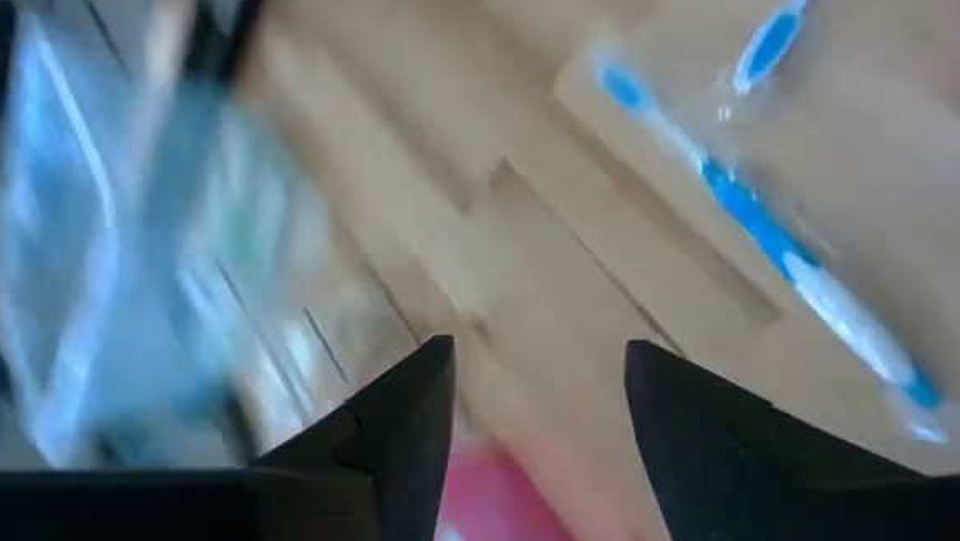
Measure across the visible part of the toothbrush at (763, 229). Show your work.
Real size ≈ 18.7 cm
Edge pixels: (615, 65), (929, 412)
Size in the image = √((929 − 615)² + (412 − 65)²) = 468 px
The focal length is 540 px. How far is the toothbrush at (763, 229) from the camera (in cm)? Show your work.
Depth = focal length × real size / size in the image = 540 × 18.7 / 468 = 21.6 cm
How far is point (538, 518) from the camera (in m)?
0.283
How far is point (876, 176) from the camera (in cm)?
19.4
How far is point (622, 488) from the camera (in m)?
0.267
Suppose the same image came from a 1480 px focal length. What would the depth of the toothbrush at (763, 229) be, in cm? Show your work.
Depth = focal length × real size / size in the image = 1480 × 18.7 / 468 = 59.1 cm
